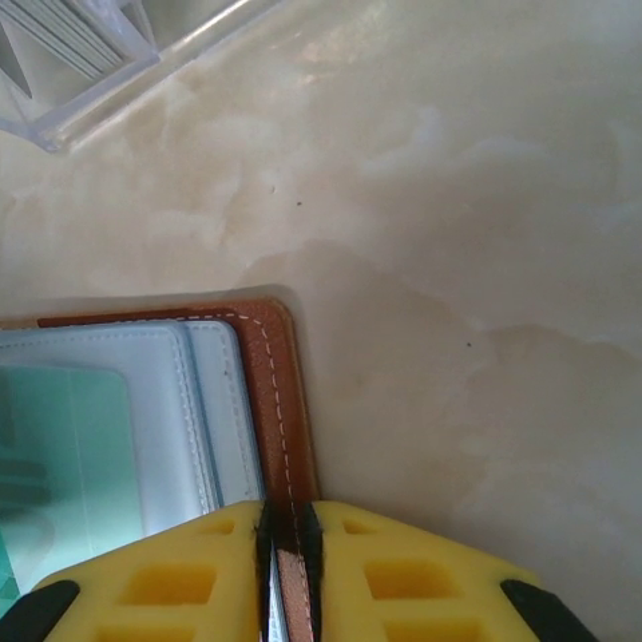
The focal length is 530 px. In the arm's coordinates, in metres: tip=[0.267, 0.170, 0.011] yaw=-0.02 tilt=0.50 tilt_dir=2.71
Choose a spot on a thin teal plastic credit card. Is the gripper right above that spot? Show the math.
Thin teal plastic credit card: pixel (26, 451)
Going straight down, the gripper lands at: (296, 520)
Gap right in the image ≈ -0.057 m
Gap up in the image ≈ 0.005 m
Image right, in the arm's axes = (cos(yaw), sin(yaw)) = (cos(-0.02), sin(-0.02)) = (1.000, -0.020)
Image up, in the arm's axes = (-sin(yaw), cos(yaw)) = (0.020, 1.000)
Move = gap right × image right + gap up × image up = -0.057 × (1.000, -0.020) + 0.005 × (0.020, 1.000) = (-0.057, 0.006) m
Target = tip + move = (0.267, 0.170) + (-0.057, 0.006) = (0.210, 0.176) m
Length of the move = √((-0.057)² + 0.006²) = 0.057 m
Lined up (within 0.02 m)? 0.057 ≥ 0.02, so no
